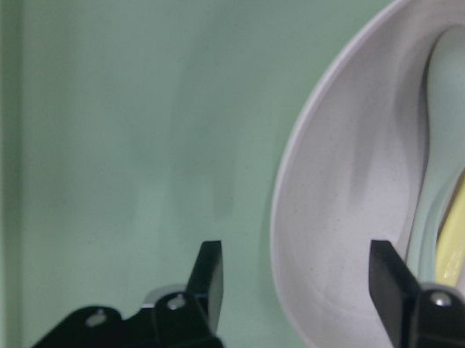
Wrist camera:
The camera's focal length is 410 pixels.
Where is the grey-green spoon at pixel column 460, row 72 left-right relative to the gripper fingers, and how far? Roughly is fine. It's 70 millimetres right.
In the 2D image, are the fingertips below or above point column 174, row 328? In the 2D image, the fingertips are above point column 174, row 328.
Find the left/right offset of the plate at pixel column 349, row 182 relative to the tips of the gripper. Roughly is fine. Looks like 25 millimetres right.
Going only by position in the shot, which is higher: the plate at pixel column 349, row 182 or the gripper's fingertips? In the shot, the plate at pixel column 349, row 182 appears higher than the gripper's fingertips.
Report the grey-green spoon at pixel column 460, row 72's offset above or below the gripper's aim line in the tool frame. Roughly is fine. 73 millimetres up relative to the gripper axis.
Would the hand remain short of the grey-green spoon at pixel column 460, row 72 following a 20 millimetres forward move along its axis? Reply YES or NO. YES.
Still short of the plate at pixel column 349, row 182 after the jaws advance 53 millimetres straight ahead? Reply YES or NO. NO.
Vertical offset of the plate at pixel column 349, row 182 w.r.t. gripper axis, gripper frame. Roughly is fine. Should be 25 millimetres up.
